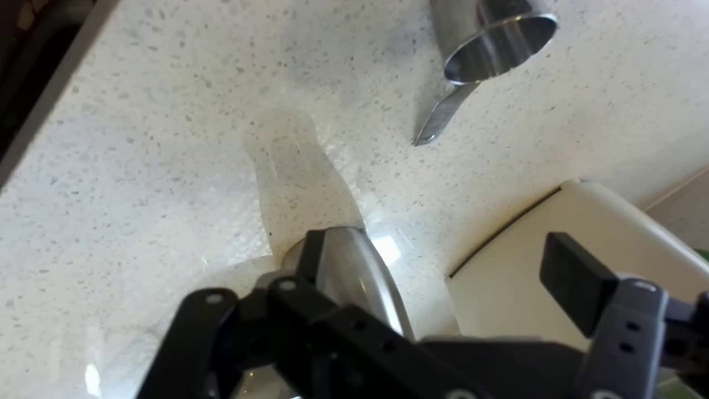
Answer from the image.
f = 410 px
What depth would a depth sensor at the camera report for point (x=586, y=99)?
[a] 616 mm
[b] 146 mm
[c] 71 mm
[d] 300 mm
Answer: d
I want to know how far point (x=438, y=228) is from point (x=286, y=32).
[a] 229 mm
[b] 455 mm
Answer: a
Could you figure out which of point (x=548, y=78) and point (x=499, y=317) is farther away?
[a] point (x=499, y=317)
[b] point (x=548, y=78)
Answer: a
